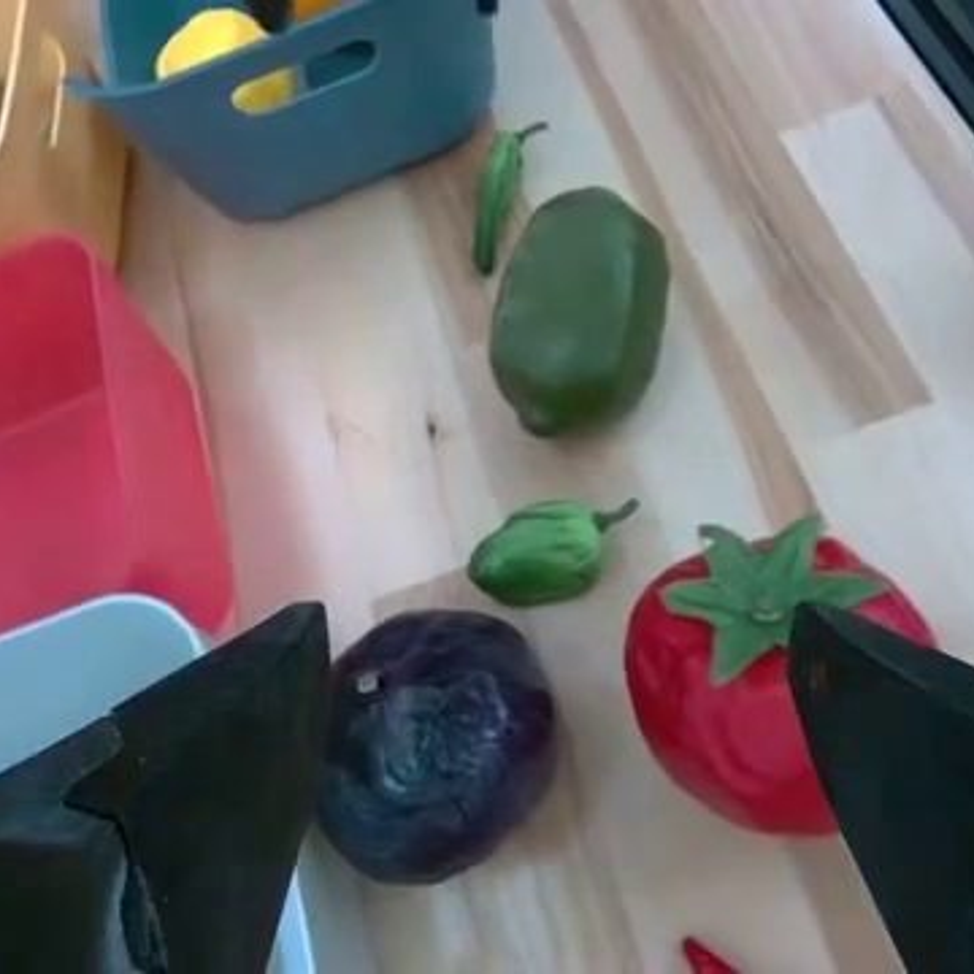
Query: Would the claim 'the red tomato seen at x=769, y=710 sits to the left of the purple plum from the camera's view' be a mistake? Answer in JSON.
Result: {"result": "yes"}
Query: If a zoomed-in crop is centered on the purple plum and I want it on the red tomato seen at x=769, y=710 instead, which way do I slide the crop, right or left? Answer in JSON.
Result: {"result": "right"}
